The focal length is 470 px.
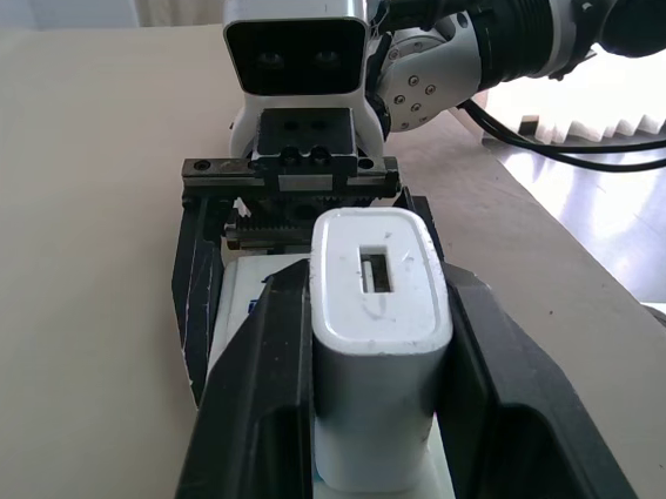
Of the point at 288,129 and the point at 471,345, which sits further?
the point at 288,129

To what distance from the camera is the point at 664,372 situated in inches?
6.89

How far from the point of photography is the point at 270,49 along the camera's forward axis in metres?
0.139

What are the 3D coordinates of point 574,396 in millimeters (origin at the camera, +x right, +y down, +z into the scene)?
(32, 20, 62)

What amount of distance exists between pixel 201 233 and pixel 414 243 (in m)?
0.088

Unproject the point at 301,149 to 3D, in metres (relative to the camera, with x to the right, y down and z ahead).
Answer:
(-0.011, -0.034, 0.154)

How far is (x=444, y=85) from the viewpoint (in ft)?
0.813

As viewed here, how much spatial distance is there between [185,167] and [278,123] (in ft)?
0.121

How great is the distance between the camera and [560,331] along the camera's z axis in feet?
0.633

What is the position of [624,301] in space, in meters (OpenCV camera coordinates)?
(0.126, 0.022, 0.201)

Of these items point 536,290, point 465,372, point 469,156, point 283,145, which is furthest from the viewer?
point 469,156

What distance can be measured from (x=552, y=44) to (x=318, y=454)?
238mm

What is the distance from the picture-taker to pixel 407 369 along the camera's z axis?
70 mm

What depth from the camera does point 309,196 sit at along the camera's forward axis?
160mm

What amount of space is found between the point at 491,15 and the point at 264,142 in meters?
0.151

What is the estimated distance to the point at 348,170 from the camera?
15.4 cm

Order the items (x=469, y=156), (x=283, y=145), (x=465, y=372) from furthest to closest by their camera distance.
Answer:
1. (x=469, y=156)
2. (x=283, y=145)
3. (x=465, y=372)

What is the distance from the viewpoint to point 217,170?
0.503 ft

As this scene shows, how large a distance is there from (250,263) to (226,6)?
7.6 centimetres

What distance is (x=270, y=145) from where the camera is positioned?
6.16 inches

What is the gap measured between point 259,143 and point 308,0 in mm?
50

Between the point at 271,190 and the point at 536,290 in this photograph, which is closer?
the point at 271,190

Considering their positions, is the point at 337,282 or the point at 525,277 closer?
the point at 337,282
